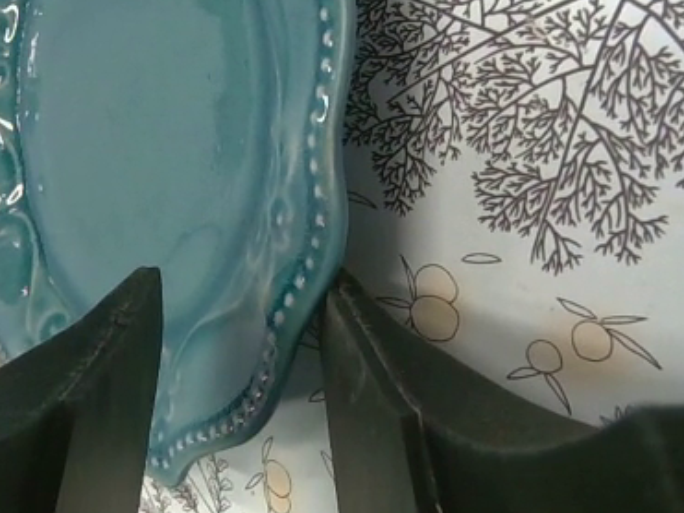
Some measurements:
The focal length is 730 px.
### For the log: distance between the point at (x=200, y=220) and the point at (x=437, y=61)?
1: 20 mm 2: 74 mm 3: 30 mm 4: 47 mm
2

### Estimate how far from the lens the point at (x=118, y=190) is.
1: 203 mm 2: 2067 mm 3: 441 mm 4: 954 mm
1

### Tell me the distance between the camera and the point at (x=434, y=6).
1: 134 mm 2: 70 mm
1

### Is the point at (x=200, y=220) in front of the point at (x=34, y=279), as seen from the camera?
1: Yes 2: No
1

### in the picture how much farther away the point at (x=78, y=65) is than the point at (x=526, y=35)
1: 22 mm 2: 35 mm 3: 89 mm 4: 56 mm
3

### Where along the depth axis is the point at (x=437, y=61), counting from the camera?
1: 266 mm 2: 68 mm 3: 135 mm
3

